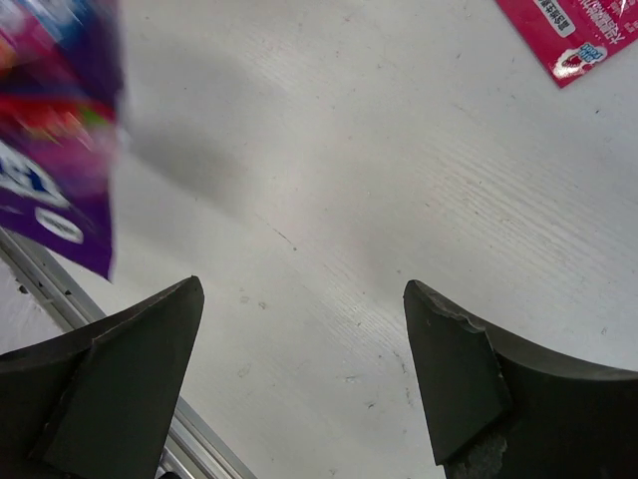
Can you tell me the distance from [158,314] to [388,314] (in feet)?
0.56

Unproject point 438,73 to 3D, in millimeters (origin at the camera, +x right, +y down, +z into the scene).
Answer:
(72, -105, 237)

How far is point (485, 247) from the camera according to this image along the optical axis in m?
0.23

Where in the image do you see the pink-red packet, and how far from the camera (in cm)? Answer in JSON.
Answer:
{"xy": [578, 35], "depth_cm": 21.0}

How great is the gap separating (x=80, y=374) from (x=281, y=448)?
0.786 feet

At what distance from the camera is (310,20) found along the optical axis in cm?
26.3

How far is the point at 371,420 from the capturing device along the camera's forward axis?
0.841 feet

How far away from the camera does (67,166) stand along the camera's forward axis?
163 millimetres

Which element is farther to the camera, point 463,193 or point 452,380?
point 463,193

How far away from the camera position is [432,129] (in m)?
0.24

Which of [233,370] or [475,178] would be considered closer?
[475,178]

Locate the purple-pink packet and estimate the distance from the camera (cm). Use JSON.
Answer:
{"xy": [56, 149], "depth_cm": 15.8}

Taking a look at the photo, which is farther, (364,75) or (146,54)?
(146,54)

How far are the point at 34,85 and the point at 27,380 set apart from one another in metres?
0.13

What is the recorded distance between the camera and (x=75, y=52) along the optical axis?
0.14 meters

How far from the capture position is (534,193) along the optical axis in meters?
0.22

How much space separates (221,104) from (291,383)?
210mm

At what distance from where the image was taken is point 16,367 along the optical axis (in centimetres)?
6.4

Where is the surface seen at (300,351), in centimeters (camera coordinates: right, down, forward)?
(-1.3, 7.4, 27.2)
